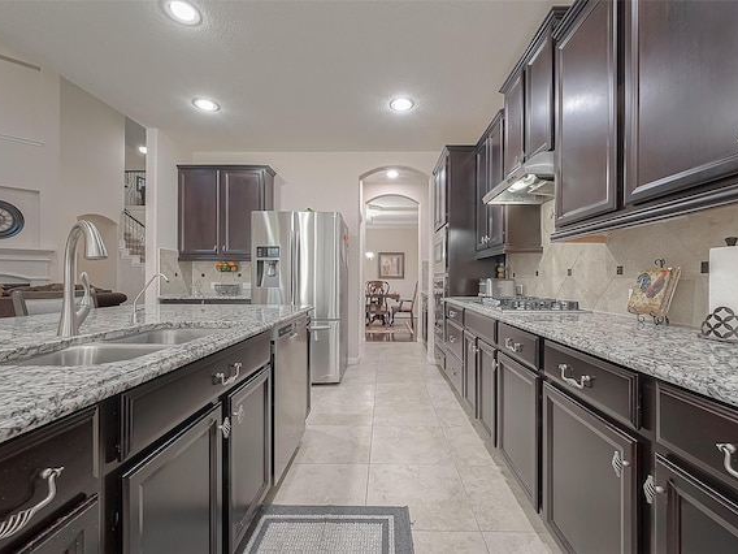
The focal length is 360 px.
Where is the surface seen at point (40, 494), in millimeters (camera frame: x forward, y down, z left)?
(547, 323, 487)

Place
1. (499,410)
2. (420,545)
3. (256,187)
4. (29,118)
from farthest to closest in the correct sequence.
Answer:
1. (29,118)
2. (256,187)
3. (499,410)
4. (420,545)

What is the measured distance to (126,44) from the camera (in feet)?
8.41

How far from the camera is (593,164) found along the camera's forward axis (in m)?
1.55

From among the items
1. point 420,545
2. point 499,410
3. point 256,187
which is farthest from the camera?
point 256,187

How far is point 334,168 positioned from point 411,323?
15.8 feet

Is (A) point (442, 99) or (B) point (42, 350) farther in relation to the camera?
(A) point (442, 99)

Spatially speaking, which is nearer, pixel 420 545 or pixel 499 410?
pixel 420 545

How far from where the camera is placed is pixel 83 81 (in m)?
3.05

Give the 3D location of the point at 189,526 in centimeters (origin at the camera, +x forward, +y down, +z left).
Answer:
(98, 67, 48)

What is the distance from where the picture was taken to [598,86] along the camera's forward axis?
1496 mm

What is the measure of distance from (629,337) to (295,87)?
3.01m

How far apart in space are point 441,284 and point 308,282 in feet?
4.88

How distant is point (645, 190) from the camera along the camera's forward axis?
1239mm

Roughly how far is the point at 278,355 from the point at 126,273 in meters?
7.41

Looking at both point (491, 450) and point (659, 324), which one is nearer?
point (659, 324)

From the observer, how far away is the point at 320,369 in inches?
150

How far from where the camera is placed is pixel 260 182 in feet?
14.2

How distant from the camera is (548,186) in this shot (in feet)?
7.45

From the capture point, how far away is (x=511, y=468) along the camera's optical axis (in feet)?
5.87

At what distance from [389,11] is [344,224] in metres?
2.50

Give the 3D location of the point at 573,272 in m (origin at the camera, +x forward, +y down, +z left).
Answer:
(2.36, -0.03, -1.37)

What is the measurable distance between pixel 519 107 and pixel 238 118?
8.98ft
